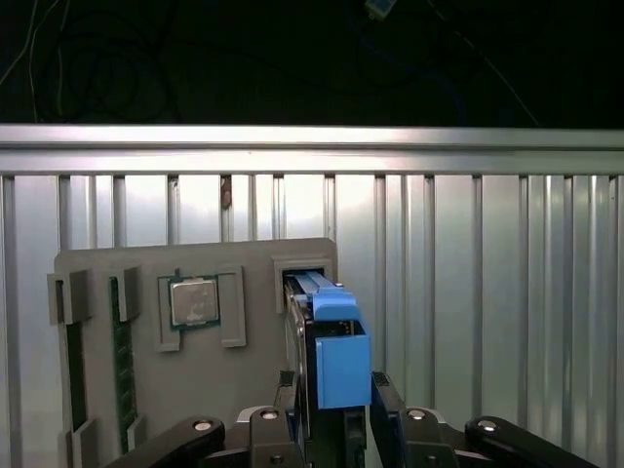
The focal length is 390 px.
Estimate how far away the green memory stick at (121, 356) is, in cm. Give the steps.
Real span ≈ 10.7 cm
Edge pixels: (115, 277), (128, 428)
Span in pixels = √((128 − 115)² + (428 − 277)²) = 152 px
Depth = focal length × real span / span in pixels = 390 × 10.7 / 152 = 27.5 cm
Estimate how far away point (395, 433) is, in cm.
11.0
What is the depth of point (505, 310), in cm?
31.0
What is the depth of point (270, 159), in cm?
29.3
